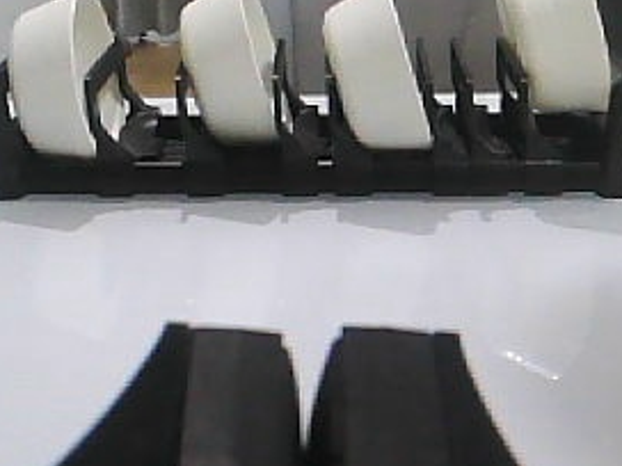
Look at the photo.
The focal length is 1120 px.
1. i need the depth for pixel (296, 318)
The range from the camera to pixel (296, 318) is 57.0 cm.
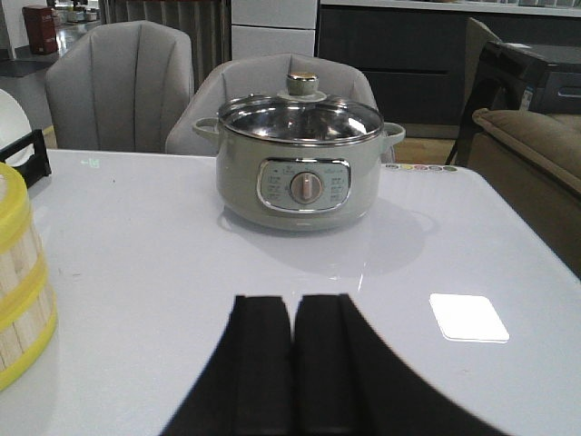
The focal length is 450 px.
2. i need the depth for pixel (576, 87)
The range from the camera to pixel (576, 87) is 166.3 cm.
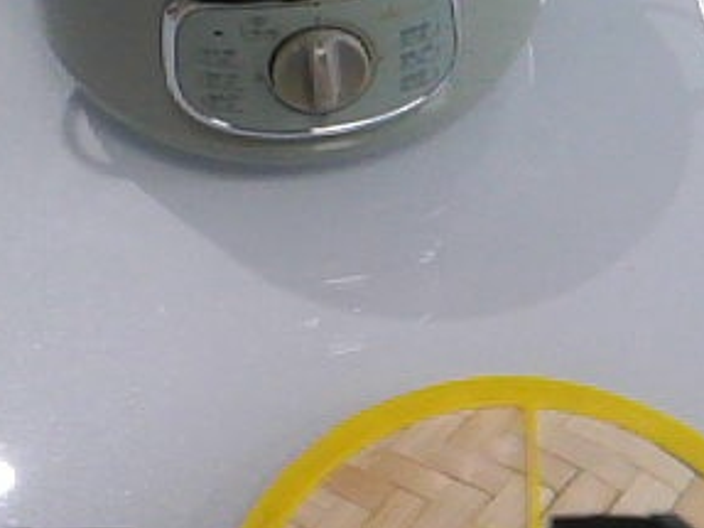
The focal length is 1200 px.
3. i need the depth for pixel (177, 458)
The range from the camera to pixel (177, 458) is 47.6 cm.
